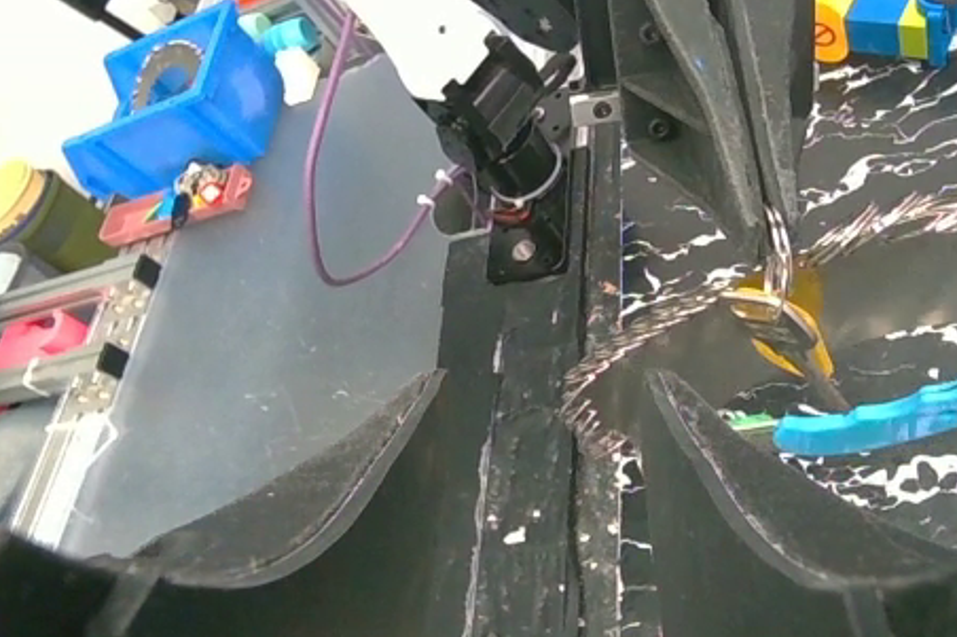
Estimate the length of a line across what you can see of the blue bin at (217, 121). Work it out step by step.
Physical size ≈ 25.6 cm
Opposite edges: (68, 161), (275, 64)
Apparent size = sqrt((275 - 68)^2 + (161 - 64)^2) = 229 px
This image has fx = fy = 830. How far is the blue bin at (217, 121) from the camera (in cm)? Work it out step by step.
Depth = focal length * physical size / apparent size = 830 * 25.6 / 229 = 92.8 cm
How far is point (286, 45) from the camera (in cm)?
97.8
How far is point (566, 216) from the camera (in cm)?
67.1
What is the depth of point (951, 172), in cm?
54.5
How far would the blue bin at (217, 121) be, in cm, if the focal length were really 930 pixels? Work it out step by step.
Depth = focal length * physical size / apparent size = 930 * 25.6 / 229 = 104.0 cm
